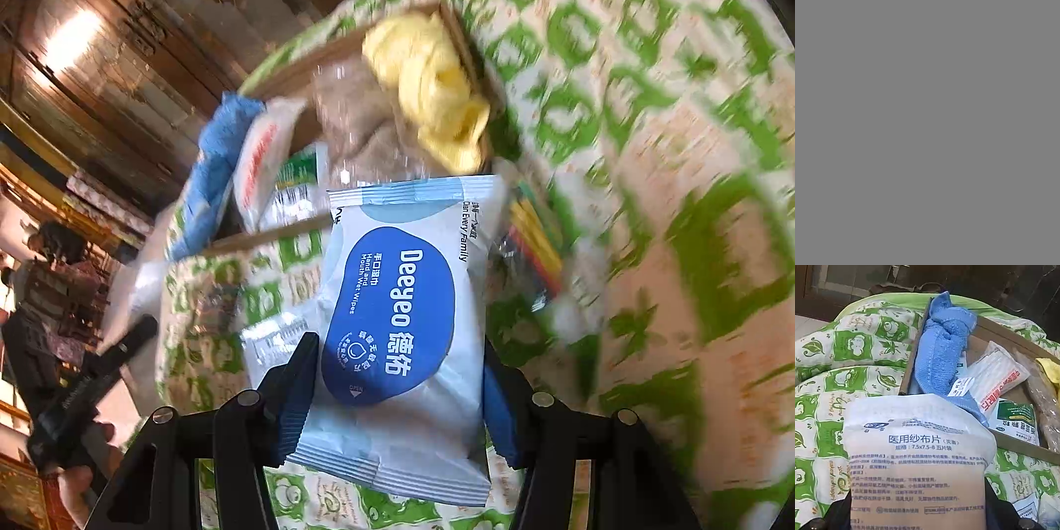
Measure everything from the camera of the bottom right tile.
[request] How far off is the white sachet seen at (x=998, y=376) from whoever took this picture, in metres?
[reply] 0.250 m
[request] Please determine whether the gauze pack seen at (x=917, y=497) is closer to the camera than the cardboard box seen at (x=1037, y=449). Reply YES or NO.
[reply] YES
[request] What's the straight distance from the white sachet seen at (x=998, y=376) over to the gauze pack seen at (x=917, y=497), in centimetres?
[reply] 19.7 cm
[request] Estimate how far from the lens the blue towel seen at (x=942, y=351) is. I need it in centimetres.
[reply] 21.6 cm
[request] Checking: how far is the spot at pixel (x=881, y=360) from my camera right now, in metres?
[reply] 0.244 m
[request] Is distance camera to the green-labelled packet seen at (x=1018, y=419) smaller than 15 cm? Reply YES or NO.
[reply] NO
